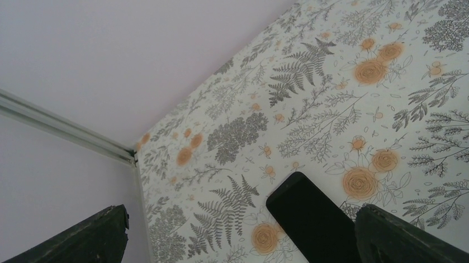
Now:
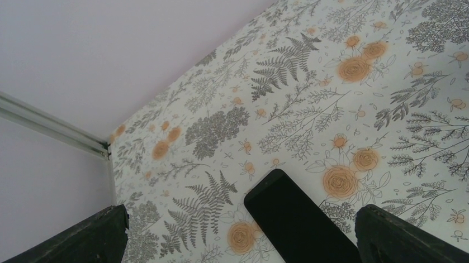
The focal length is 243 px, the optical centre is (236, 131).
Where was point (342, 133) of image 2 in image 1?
[361, 135]
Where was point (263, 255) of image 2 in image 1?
[287, 255]
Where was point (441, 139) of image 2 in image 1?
[463, 139]
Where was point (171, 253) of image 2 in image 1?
[199, 254]
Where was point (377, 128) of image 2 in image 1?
[395, 129]
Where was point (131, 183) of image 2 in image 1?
[158, 189]
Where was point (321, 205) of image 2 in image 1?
[341, 206]
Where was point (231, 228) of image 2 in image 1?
[254, 230]
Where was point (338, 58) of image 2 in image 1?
[353, 61]
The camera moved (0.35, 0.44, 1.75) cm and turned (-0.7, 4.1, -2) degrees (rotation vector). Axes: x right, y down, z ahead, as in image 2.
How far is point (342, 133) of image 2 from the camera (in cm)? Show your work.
Same point in image 1: (361, 135)
Lens distortion: small
Corrected for the turn = (361, 135) rotated by (0.7, -4.1, 2) degrees = (340, 136)
Shift in y = 136 - 133 = 3 px, too small to triangulate
Depth by eye ~ 32.2 cm
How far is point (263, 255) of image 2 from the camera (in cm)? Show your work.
Same point in image 1: (287, 255)
Lens distortion: small
Corrected for the turn = (287, 255) rotated by (0.7, -4.1, 2) degrees = (265, 251)
Shift in y = 251 - 255 = -4 px, too small to triangulate
Depth by eye ~ 29.7 cm
